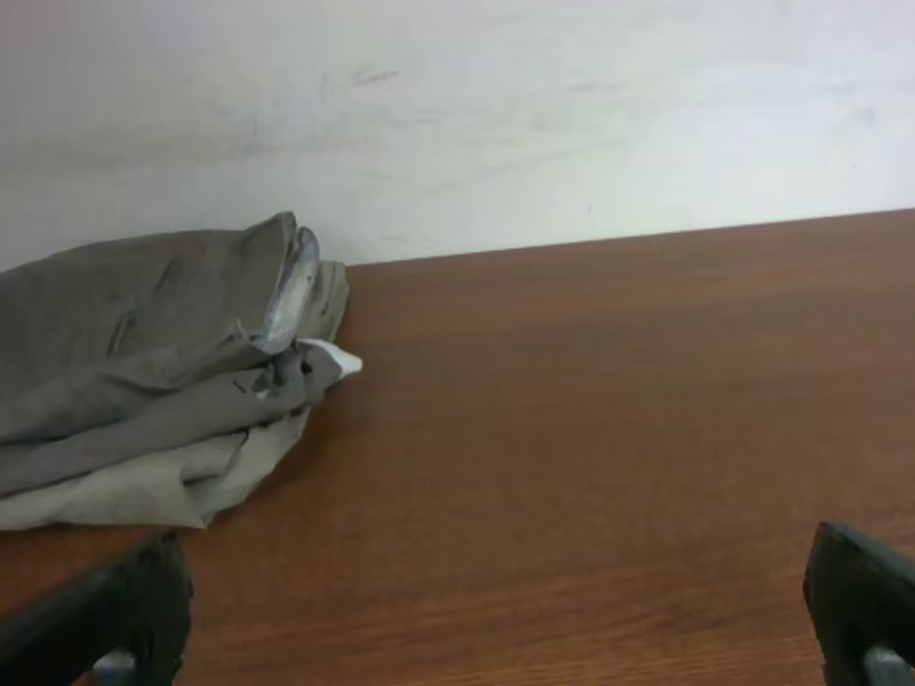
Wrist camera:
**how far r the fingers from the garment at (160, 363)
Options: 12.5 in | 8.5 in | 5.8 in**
12.5 in

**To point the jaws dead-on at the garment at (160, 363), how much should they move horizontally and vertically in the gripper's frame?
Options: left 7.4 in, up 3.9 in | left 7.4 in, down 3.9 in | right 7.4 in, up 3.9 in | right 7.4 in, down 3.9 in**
left 7.4 in, down 3.9 in

